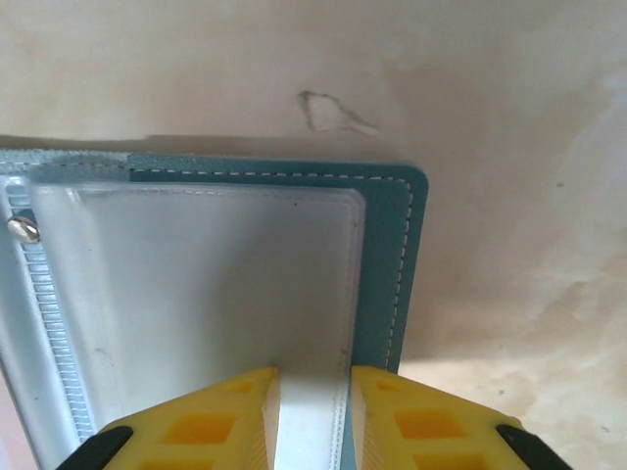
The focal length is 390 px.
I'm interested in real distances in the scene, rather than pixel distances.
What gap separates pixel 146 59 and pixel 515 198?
0.080 m

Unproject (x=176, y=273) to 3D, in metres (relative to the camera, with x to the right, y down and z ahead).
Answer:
(-0.031, 0.008, 0.086)

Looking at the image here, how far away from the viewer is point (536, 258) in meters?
0.091

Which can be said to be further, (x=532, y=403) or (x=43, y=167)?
(x=532, y=403)

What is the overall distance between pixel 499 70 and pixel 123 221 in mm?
81

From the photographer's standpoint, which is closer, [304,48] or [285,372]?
[304,48]

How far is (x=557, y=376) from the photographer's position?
107 mm

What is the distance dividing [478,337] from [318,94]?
0.239 ft

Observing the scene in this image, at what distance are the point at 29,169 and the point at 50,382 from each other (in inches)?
2.19

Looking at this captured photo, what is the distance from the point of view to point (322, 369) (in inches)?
3.87

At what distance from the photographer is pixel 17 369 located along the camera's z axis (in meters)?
0.094

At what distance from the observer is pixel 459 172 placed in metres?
0.082

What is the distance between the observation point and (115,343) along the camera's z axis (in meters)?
0.093

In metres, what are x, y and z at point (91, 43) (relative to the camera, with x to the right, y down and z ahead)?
(-0.040, -0.035, 0.069)

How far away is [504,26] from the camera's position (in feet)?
0.233

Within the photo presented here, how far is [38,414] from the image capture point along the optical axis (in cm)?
10.0
